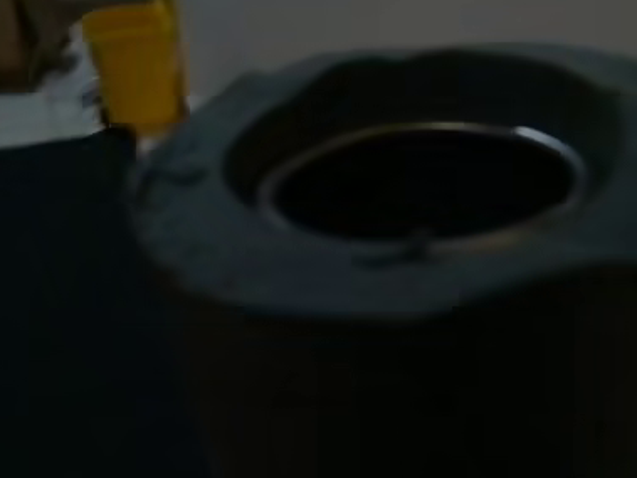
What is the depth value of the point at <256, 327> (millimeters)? ~61 millimeters
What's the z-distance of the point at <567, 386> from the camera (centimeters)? ~6.5 centimeters
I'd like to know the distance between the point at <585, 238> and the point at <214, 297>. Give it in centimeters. ~3.6 centimeters
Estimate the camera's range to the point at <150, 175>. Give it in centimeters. ~7.8 centimeters
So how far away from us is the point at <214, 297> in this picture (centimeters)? ~6.1 centimeters
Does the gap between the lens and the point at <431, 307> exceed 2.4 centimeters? yes
